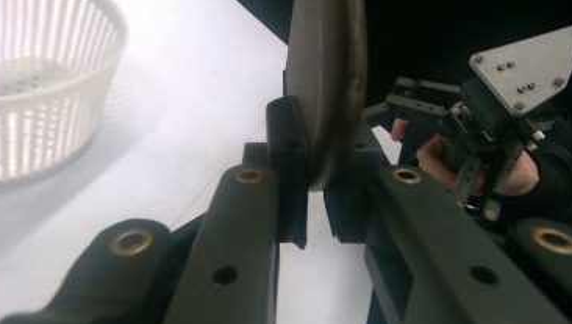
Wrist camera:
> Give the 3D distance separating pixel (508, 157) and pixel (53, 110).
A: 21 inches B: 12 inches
B
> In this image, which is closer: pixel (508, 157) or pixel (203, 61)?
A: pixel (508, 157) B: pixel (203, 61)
A
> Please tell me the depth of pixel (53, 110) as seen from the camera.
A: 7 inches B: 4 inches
A
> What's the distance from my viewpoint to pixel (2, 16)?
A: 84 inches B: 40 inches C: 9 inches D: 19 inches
C
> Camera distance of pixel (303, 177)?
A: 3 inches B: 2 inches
A
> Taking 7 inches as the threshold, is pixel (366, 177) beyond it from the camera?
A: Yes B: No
B
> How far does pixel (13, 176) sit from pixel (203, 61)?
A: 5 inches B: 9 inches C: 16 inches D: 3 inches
B
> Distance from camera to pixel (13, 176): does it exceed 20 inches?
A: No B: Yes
A
